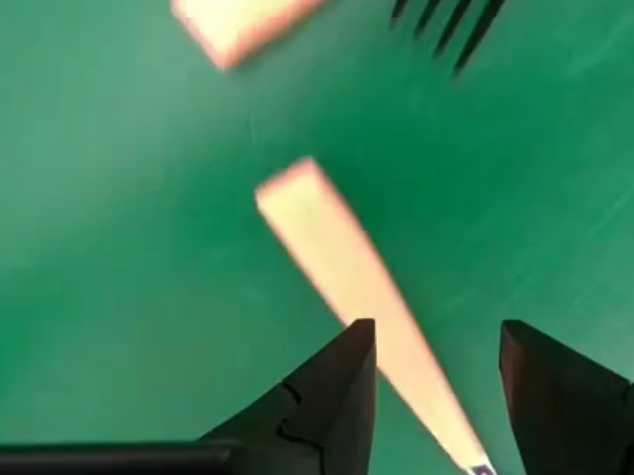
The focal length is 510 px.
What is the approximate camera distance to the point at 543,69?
5.49 inches

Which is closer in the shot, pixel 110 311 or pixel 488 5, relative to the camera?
pixel 488 5

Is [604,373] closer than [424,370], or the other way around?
[604,373]

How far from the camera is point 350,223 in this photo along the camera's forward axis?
0.15 metres

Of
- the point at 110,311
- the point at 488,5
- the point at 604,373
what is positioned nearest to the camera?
the point at 604,373

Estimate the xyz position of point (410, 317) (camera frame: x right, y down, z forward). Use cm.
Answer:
(3.0, 2.6, 16.0)

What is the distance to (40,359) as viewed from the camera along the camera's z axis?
16.9 centimetres

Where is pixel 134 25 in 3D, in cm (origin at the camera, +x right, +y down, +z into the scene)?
(-4.6, -5.5, 14.1)

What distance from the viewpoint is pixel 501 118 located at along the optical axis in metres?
0.14

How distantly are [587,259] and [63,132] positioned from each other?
0.16 m

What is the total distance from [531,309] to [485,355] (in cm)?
2.2

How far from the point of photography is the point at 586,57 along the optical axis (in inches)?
5.42

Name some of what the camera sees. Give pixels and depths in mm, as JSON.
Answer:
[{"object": "orange-handled fork", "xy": [358, 303], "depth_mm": 157}]

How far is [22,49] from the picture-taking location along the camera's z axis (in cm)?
14.4

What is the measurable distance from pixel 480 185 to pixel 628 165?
0.154 feet

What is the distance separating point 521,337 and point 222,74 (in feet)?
0.34

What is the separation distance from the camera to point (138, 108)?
14.7cm

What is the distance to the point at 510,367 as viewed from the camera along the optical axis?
0.305 ft
